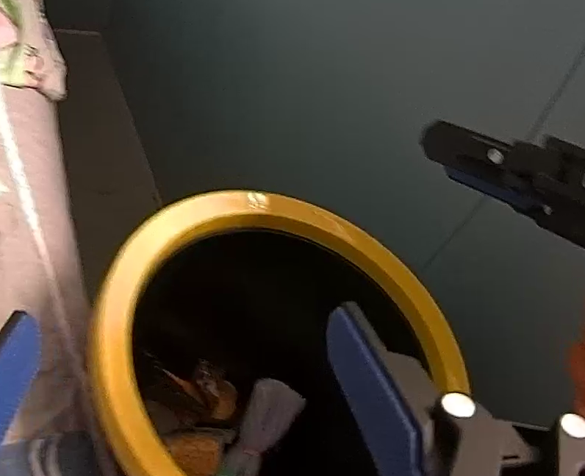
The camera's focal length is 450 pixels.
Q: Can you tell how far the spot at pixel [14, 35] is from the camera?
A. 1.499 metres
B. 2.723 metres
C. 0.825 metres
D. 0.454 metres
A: D. 0.454 metres
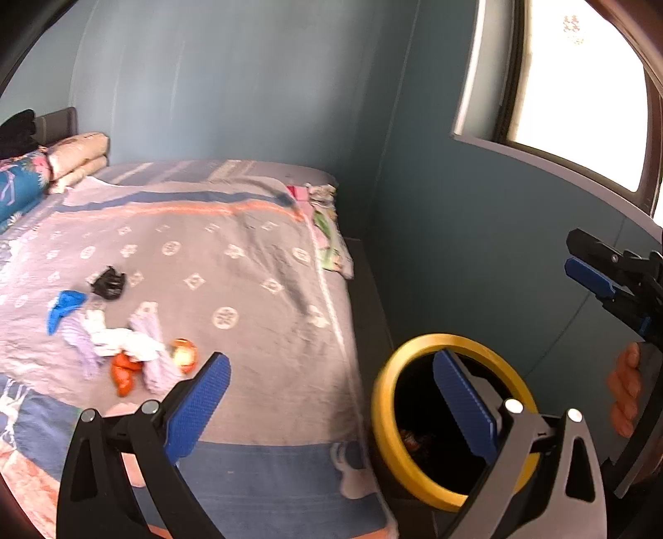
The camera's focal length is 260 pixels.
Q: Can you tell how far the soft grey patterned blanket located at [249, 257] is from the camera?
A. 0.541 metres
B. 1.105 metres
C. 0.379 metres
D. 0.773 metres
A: A. 0.541 metres
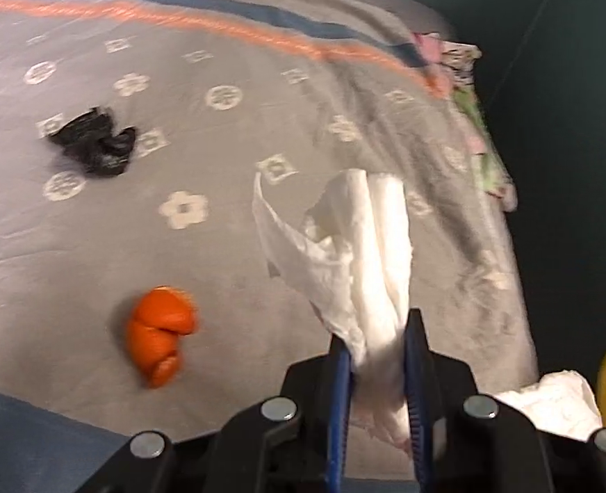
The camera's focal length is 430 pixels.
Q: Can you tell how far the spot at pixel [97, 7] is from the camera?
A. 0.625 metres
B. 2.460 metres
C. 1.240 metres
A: A. 0.625 metres
